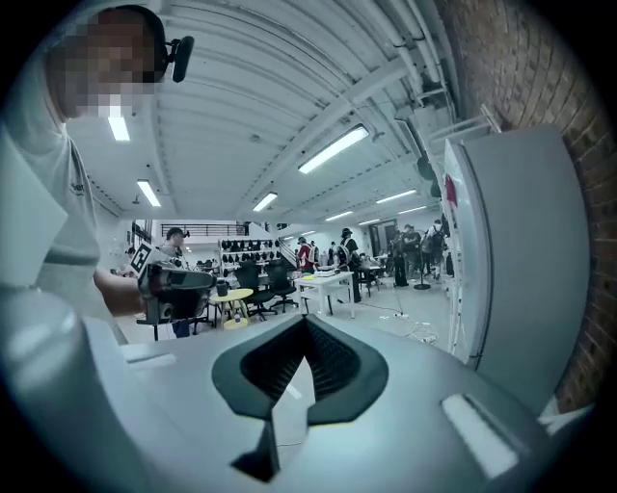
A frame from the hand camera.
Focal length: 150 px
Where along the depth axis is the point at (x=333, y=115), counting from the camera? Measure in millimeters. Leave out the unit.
1362
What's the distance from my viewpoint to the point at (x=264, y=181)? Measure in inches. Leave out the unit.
109.3
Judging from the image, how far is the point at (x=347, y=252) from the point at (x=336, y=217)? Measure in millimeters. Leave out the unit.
2636
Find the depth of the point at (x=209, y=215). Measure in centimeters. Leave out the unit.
424.5
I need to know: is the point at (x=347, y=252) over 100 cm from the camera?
yes
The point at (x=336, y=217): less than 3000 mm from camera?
no
